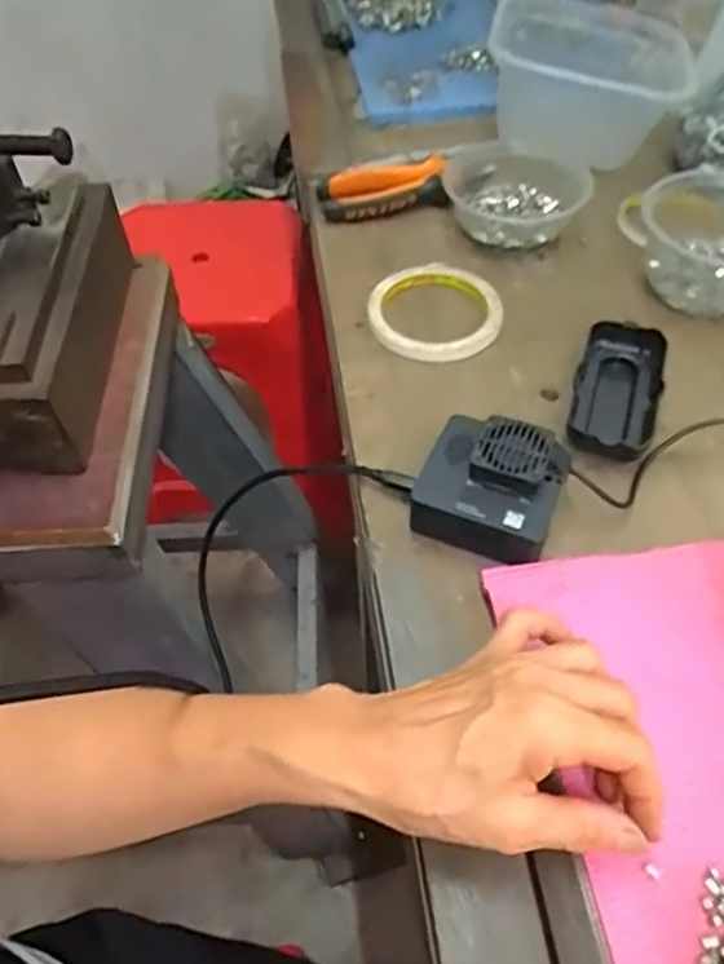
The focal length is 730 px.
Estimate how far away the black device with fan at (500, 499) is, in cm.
42.1
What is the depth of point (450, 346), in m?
0.537
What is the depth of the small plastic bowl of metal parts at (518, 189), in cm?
60.4
